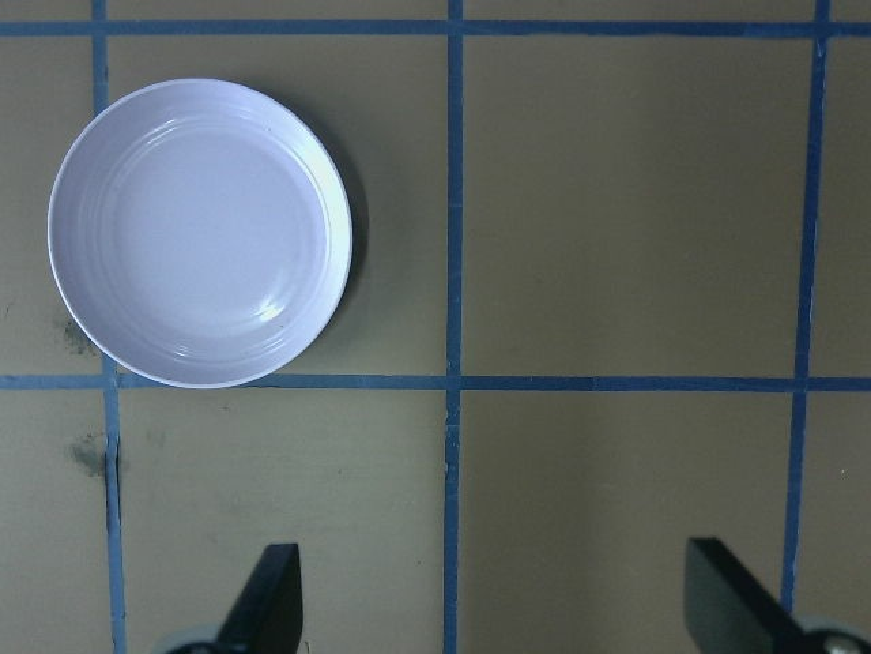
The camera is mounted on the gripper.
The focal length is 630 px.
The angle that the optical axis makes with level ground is 85°.
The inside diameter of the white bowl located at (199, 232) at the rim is 0.19 meters.
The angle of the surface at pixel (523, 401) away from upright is 90°.
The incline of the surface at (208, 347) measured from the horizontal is 22°.
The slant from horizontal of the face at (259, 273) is 0°.
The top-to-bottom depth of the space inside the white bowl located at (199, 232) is 0.02 meters.
